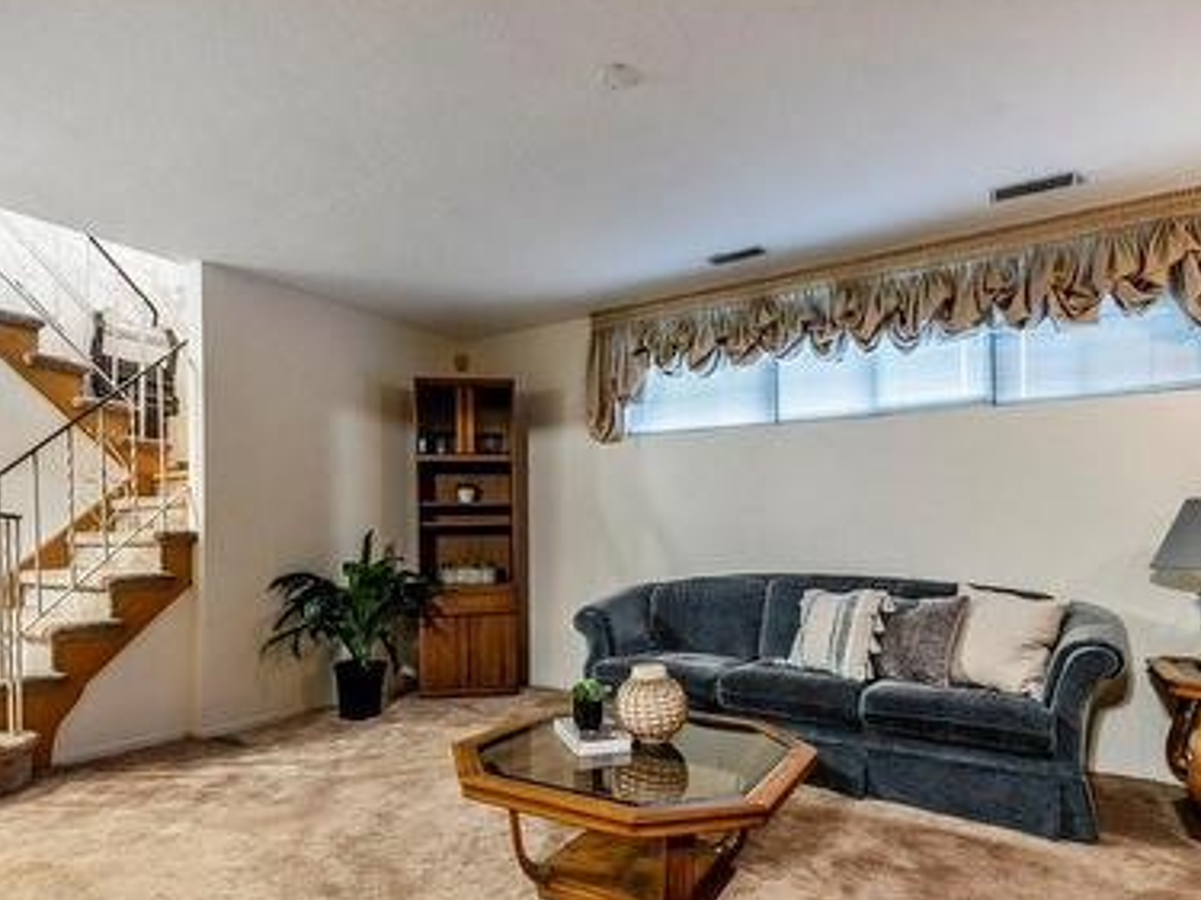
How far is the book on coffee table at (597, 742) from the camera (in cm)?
226.4
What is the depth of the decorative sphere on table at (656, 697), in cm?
230.3
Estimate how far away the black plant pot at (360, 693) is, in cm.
407.8
